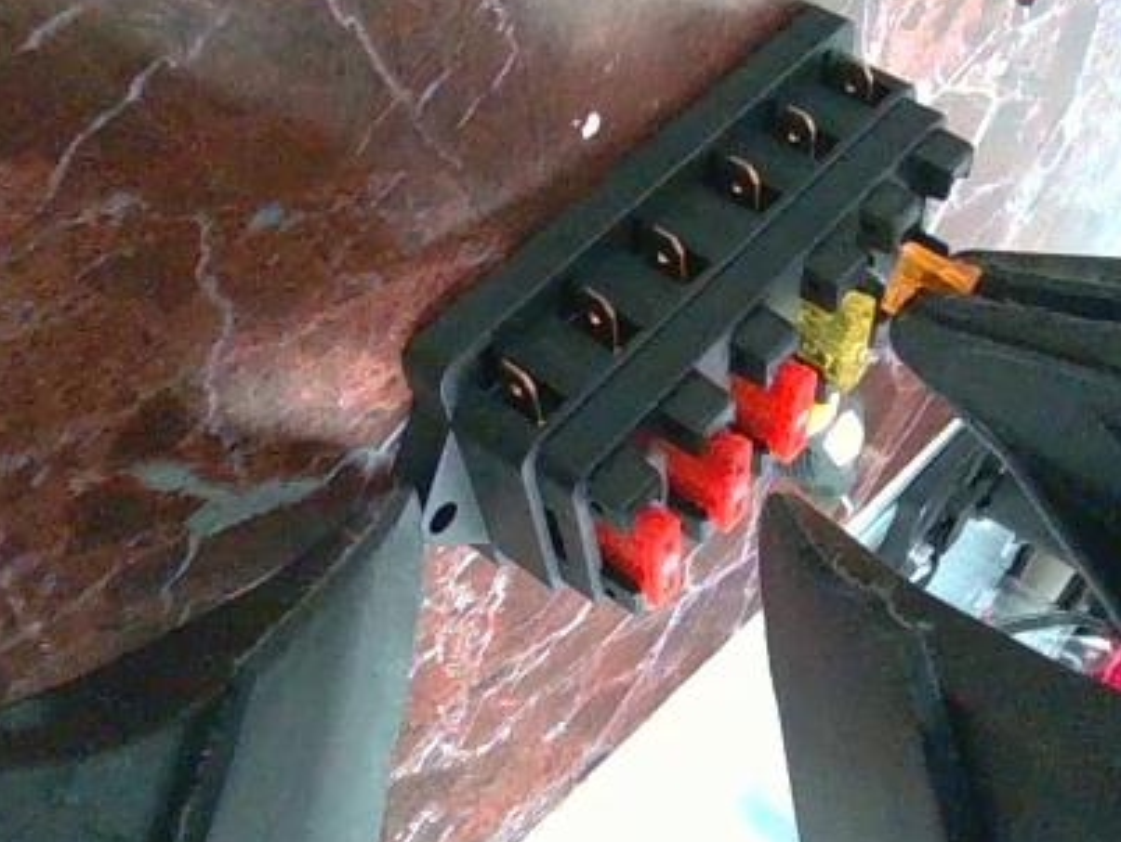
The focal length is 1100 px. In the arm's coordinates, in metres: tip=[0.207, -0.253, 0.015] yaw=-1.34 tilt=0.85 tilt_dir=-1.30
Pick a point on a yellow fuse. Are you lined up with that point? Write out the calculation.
Yellow fuse: at (835, 338)
Where the gripper would land if it went straight down: (549, 499)
Gap right in the image ≈ 0.045 m
Gap up in the image ≈ 0.007 m
Image right, in the arm's axes = (cos(yaw), sin(yaw)) = (cos(-1.34), sin(-1.34)) = (0.229, -0.973)
Image up, in the arm's axes = (-sin(yaw), cos(yaw)) = (0.973, 0.229)
Move = gap right × image right + gap up × image up = 0.045 × (0.229, -0.973) + 0.007 × (0.973, 0.229) = (0.017, -0.042) m
Goal = tip + move = (0.207, -0.253) + (0.017, -0.042) = (0.224, -0.295) m
Distance to move = √(0.017² + (-0.042)²) = 0.045 m
Lined up (within 0.02 m)? 0.045 ≥ 0.02, so no
